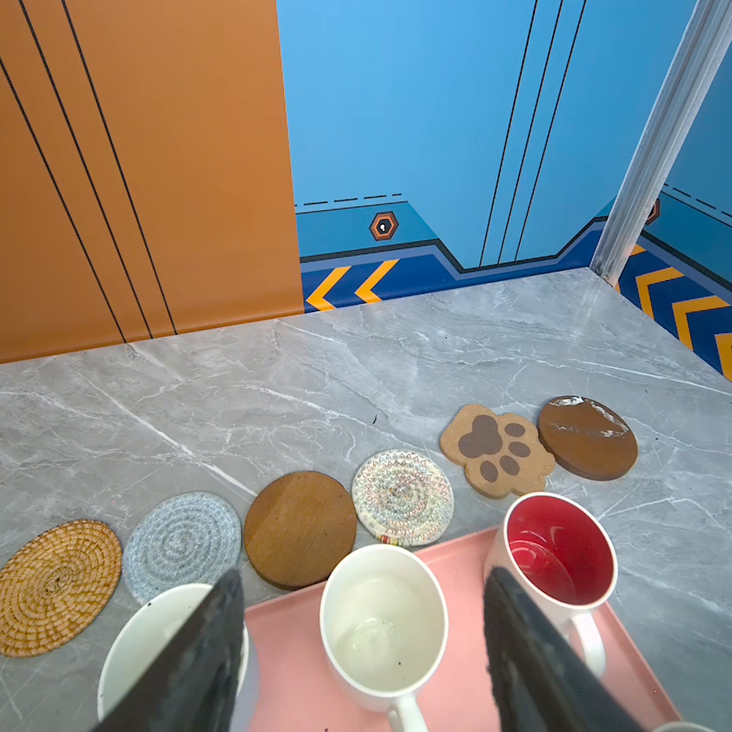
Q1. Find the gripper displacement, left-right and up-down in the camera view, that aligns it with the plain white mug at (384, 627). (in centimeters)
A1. right by 1.8 cm, down by 24.5 cm

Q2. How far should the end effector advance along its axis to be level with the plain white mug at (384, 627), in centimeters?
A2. 14.6 cm

